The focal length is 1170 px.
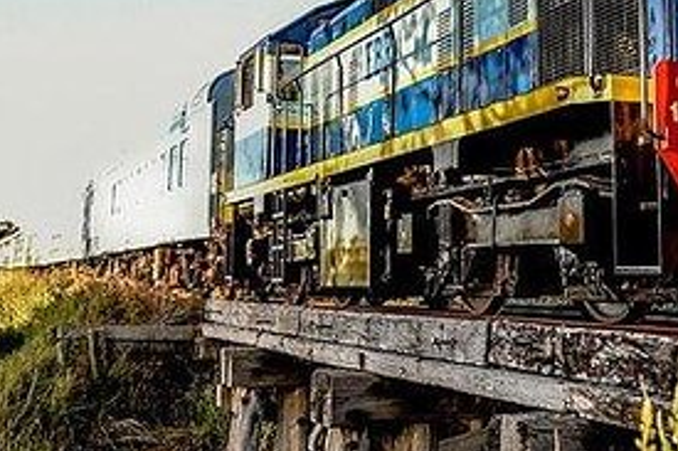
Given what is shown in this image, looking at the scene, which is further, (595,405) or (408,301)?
(408,301)

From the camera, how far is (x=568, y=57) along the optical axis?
696 cm

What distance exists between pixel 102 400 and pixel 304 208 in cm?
407

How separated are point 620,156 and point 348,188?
368cm

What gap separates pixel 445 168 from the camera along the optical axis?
7839 millimetres

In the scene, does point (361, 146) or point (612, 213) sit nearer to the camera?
point (612, 213)

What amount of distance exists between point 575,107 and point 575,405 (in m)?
2.70

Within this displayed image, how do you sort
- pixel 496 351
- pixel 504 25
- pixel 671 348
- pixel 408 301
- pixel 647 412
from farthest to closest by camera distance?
pixel 408 301 > pixel 504 25 > pixel 496 351 > pixel 671 348 > pixel 647 412

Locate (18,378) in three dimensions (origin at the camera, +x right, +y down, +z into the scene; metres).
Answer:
(-3.53, 1.67, 13.51)

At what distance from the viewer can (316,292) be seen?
1087 cm

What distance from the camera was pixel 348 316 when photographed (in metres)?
7.22

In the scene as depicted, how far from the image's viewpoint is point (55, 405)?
13.0m

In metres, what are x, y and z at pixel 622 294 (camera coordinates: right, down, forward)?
(1.50, 0.37, 6.11)

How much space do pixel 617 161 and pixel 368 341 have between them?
6.37ft

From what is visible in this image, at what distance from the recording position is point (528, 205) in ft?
22.0

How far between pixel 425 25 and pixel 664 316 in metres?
3.92

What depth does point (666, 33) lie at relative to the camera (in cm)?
650

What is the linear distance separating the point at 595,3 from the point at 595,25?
139 mm

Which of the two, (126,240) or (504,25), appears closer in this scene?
(504,25)

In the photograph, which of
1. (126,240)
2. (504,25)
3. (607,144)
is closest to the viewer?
(607,144)

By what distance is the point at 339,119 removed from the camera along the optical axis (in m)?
11.0

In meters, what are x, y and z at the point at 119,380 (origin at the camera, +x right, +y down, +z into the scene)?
(-2.51, 1.78, 13.99)

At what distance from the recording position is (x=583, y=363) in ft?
14.2
